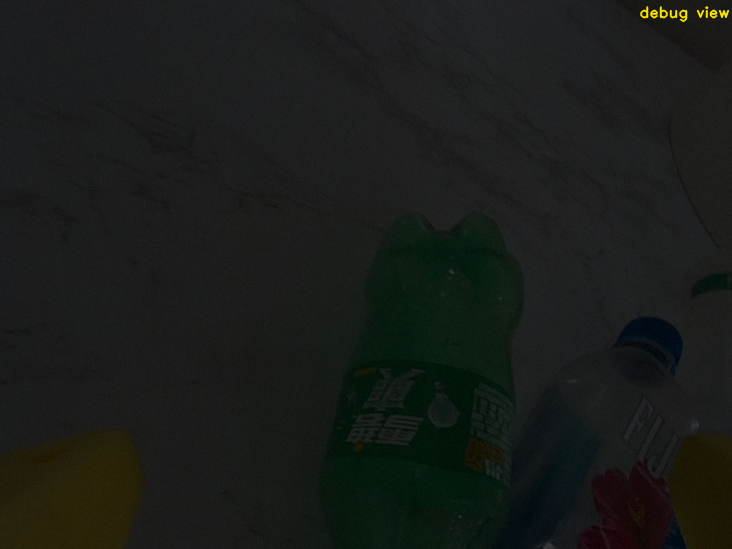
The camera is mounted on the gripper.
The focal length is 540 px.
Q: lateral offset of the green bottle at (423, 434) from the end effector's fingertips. 0.5 cm right to line up with the green bottle at (423, 434).
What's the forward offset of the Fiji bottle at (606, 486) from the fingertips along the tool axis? 6.3 cm in the pointing direction.
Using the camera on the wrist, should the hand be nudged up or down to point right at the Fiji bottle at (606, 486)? Direction: down.
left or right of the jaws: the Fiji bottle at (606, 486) Right, judging by the image.
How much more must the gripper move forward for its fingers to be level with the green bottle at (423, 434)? 4.4 cm in the pointing direction.
